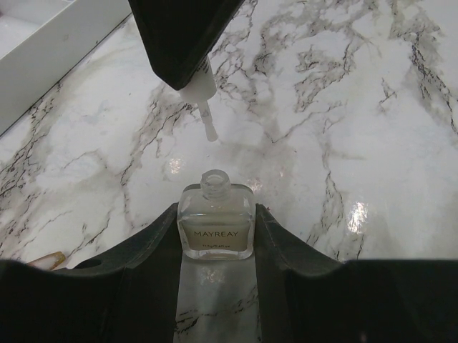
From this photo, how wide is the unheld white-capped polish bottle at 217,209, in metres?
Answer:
It's about 0.034m across.
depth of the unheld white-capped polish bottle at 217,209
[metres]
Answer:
Somewhere near 0.123m.
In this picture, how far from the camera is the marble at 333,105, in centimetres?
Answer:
I'd say 19.7cm.
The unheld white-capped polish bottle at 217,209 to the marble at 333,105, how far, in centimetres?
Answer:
That's roughly 12.6cm.
